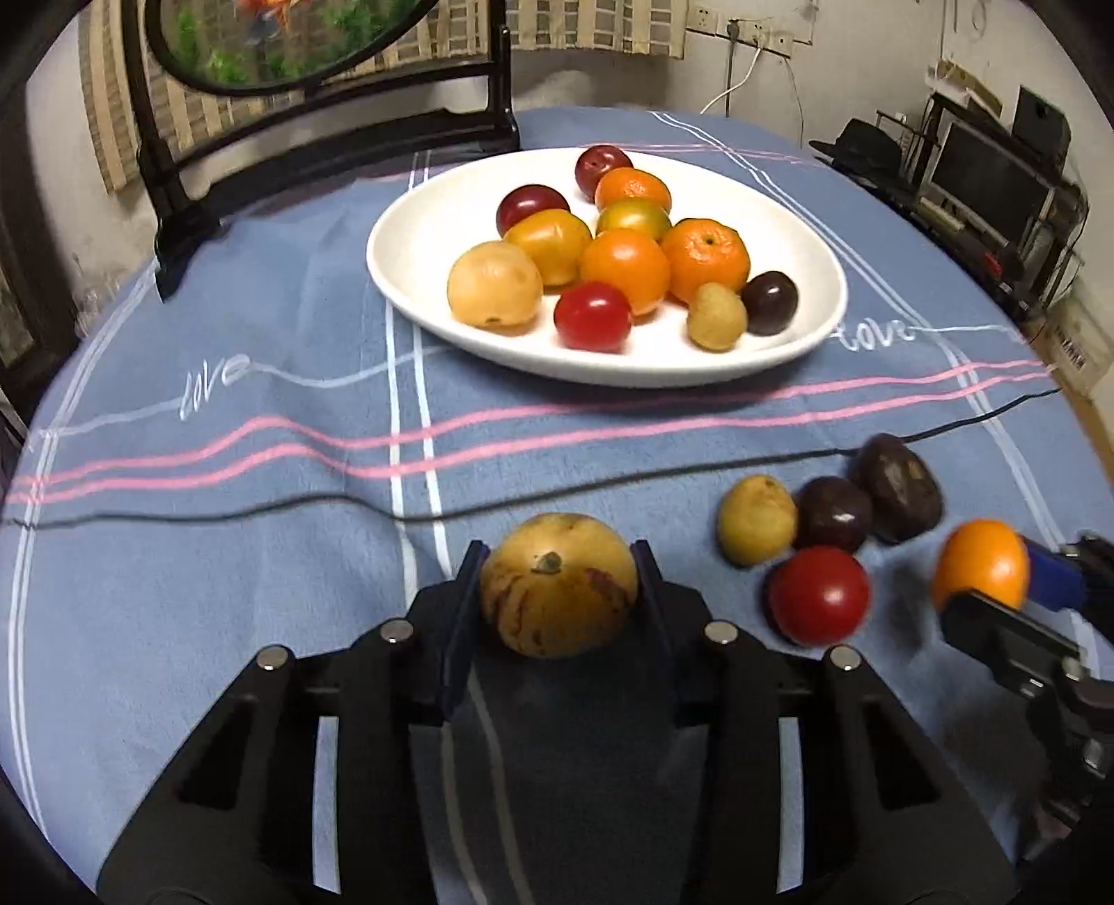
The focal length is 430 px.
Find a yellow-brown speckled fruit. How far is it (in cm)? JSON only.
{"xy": [558, 585], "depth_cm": 9.4}
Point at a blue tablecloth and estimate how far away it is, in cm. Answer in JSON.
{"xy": [244, 544], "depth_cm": 12.2}
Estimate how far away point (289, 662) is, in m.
0.063
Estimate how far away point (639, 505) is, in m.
0.137
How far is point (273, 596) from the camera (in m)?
0.113
